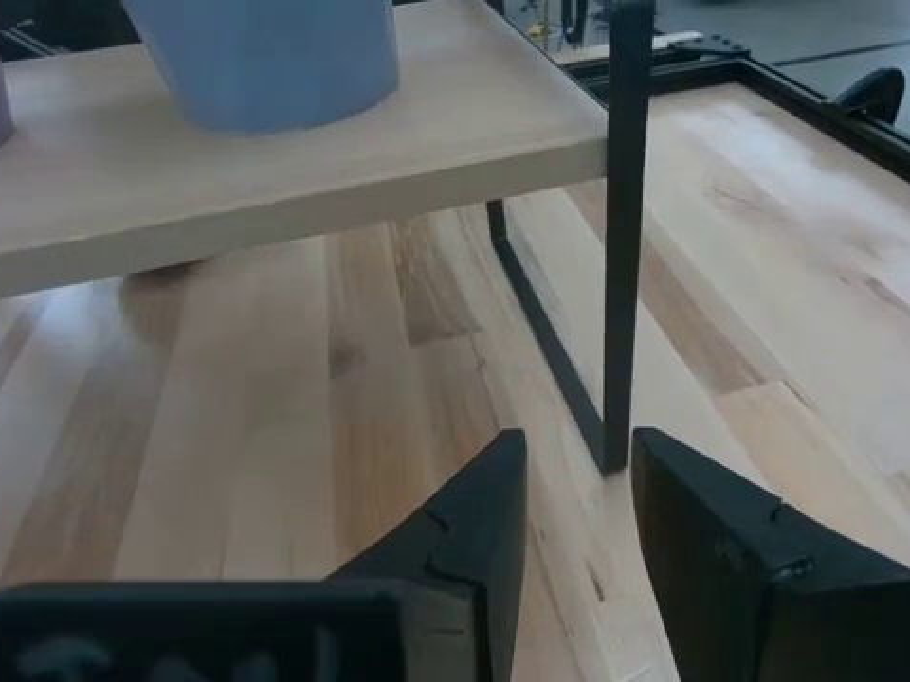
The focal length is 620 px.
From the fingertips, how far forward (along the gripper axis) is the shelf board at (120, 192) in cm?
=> 7.1
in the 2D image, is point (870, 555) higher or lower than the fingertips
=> lower
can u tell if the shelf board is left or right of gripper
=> left
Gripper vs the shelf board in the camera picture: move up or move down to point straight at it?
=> up
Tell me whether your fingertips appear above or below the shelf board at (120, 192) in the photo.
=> below
